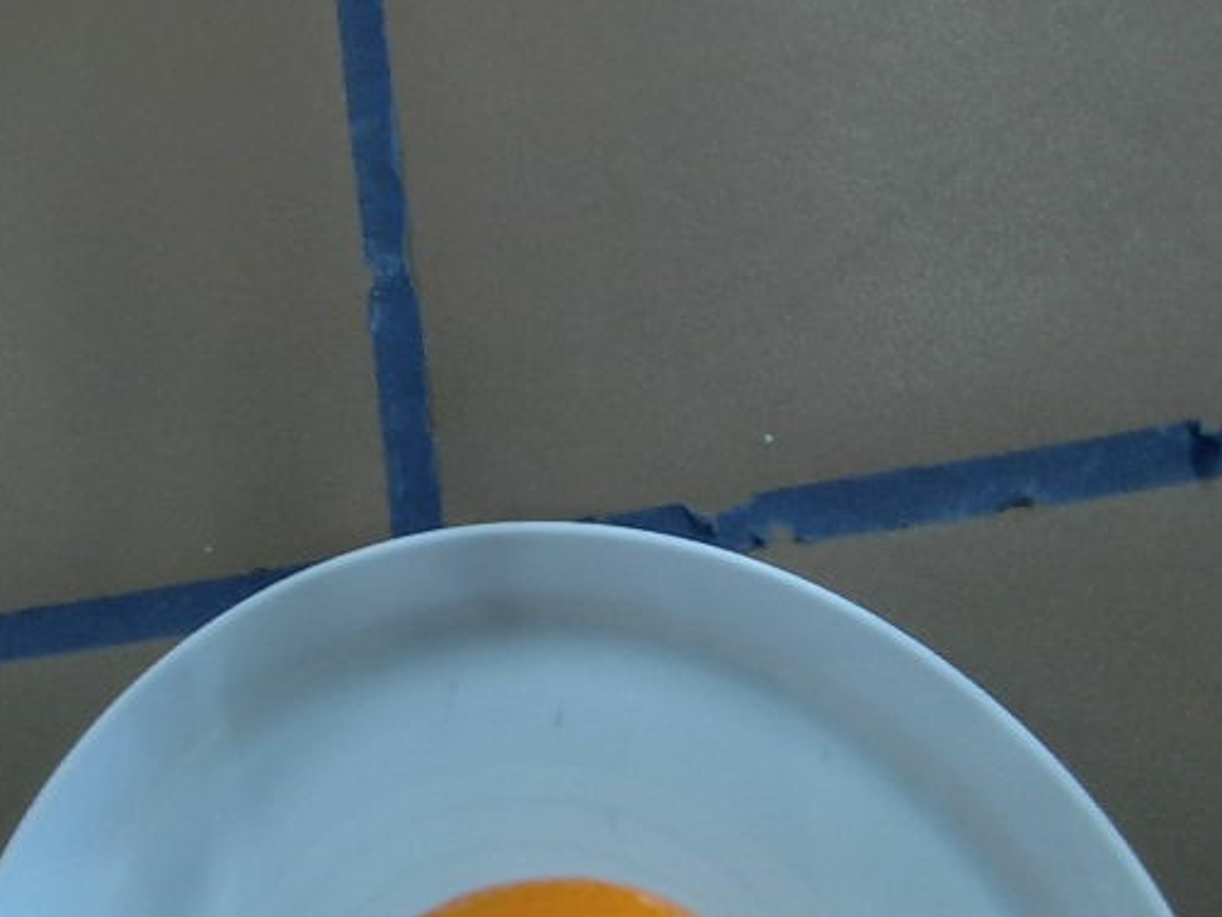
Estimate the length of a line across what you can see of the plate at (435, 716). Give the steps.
True size ≈ 16.0 cm
Edge pixels: (27, 817), (1101, 817)
Size in pixels = 1101 − 27 = 1074 px
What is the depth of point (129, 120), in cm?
24.2
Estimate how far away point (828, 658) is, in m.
0.166
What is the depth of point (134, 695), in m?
0.186
